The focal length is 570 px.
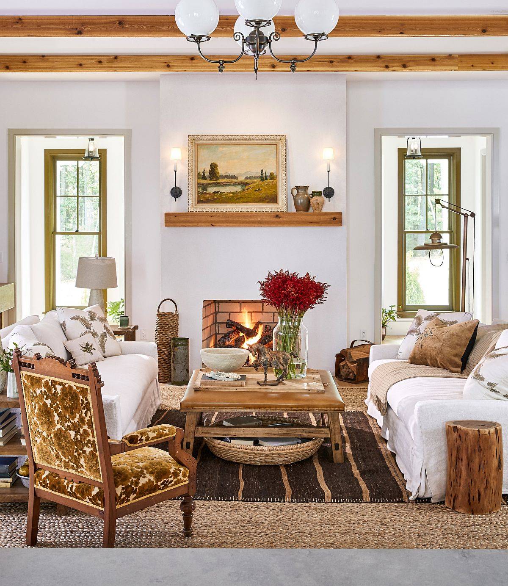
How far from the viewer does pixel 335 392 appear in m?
3.52

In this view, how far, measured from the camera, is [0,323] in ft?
20.2

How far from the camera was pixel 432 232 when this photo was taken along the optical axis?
796 cm

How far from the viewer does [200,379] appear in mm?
3787

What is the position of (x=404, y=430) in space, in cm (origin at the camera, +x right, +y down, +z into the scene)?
(88, 81, 335)

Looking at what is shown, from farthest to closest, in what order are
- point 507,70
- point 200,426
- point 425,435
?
point 507,70 → point 200,426 → point 425,435

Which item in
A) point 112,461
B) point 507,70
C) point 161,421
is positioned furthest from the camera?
point 507,70

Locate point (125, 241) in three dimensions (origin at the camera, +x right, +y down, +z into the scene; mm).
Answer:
(-1366, -545, 6035)

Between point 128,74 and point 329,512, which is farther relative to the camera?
point 128,74

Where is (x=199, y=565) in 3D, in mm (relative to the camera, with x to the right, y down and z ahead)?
(-65, 323, 676)

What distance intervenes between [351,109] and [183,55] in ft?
5.95

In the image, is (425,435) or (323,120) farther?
(323,120)

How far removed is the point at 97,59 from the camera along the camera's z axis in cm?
561

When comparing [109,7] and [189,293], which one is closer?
[109,7]

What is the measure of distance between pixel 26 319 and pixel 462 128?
4.71 meters

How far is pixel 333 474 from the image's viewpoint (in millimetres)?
3314

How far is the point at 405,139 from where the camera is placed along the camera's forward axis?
311 inches

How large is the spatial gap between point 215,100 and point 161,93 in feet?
1.81

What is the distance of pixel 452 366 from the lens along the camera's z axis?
4.01 metres

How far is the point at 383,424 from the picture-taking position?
3988mm

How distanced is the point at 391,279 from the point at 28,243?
5.00 m

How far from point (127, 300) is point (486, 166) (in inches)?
173

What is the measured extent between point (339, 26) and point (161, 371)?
140 inches
